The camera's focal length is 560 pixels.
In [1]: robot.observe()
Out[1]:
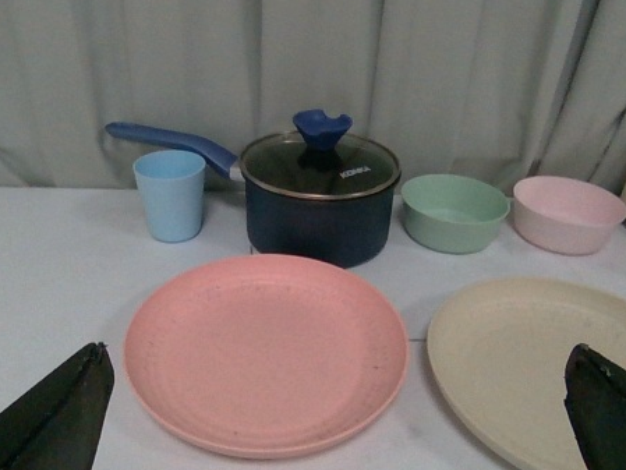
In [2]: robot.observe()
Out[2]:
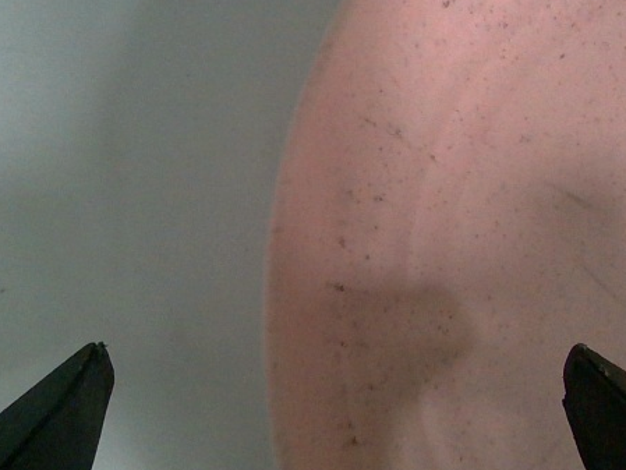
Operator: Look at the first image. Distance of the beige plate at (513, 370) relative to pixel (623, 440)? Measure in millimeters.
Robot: 392 millimeters.
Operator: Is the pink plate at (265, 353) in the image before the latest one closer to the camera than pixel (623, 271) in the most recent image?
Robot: No.
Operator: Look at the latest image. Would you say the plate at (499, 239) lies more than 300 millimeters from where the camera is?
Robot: No.
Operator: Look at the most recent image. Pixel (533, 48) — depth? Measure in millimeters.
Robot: 130 millimeters.
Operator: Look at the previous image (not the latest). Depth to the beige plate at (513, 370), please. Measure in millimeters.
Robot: 456 millimeters.
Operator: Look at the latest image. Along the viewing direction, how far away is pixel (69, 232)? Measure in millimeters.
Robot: 118 millimeters.
